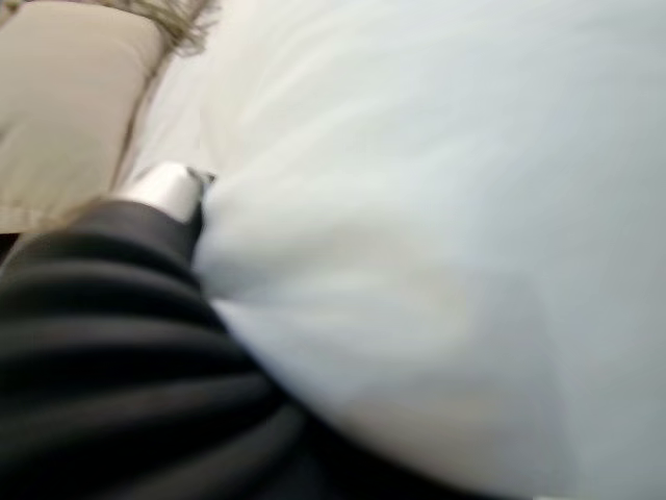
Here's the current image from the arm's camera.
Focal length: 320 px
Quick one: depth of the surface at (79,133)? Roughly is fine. 0.55 metres
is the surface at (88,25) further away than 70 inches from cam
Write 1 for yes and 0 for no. 0
